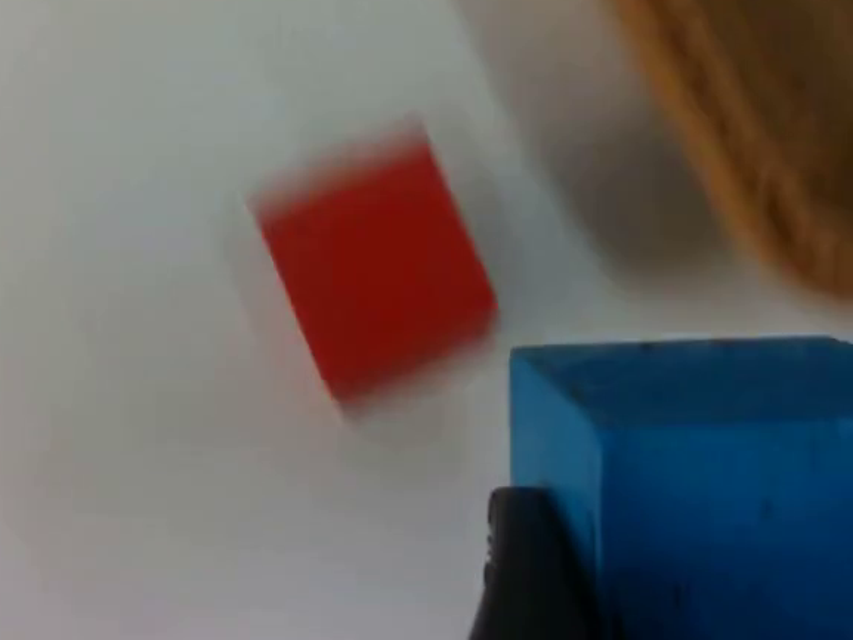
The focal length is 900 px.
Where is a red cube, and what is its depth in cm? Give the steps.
Location: (377, 274)
Edges: (290, 307), (466, 229)
Span in the image = √((466 - 290)² + (307 - 229)²) = 193 px
Physical span ≈ 4.6 cm
Distance from the camera = focal length · physical span / span in the image = 900 · 4.6 / 193 = 21.5 cm
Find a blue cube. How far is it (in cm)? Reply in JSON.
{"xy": [705, 479], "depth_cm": 9.2}
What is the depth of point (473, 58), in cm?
27.4
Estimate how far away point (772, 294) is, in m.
0.264
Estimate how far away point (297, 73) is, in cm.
27.6
